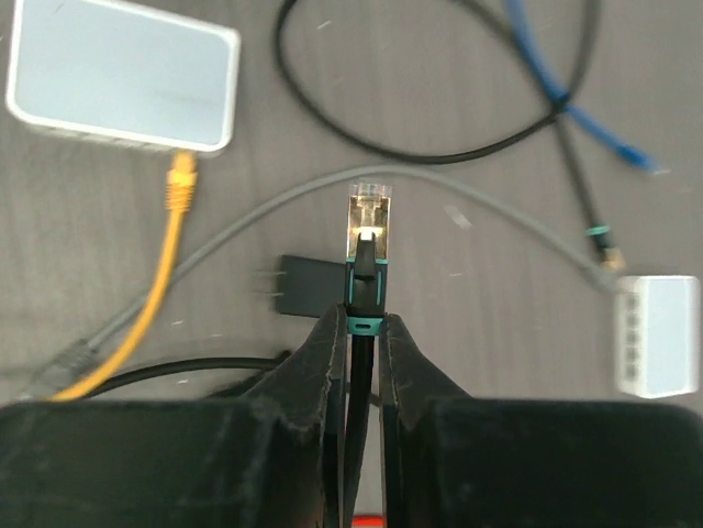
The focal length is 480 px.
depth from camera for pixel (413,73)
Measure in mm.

About 334mm.

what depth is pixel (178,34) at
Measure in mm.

Maybe 259mm.

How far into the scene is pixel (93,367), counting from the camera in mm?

Close to 266mm.

